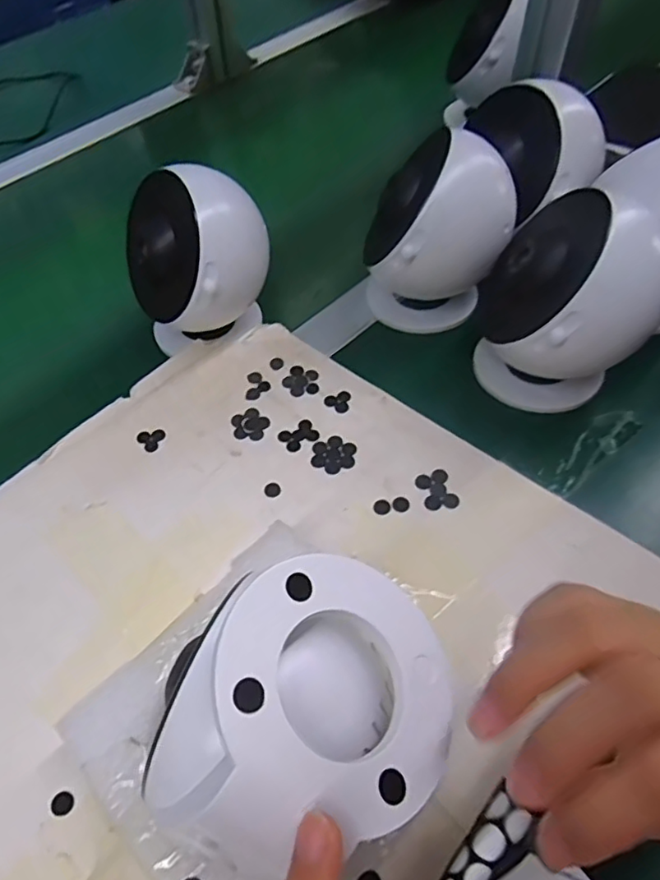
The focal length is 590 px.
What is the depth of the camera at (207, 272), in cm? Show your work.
Opposite edges: (178, 163), (178, 353)
Real size ≈ 13.6 cm
Size in the image = 353 - 163 = 190 px
Distance from the camera = focal length × real size / size in the image = 590 × 13.6 / 190 = 42.2 cm
